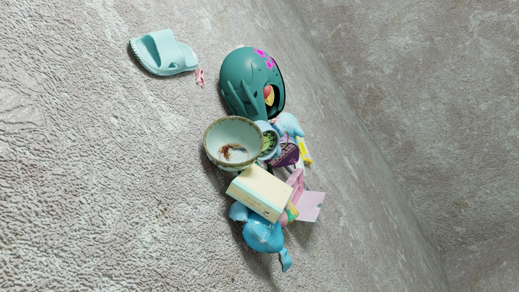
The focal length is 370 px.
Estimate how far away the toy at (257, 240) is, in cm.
97.5
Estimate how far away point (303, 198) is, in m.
1.180
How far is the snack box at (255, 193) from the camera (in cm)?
97.6
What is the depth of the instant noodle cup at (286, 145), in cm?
128.0
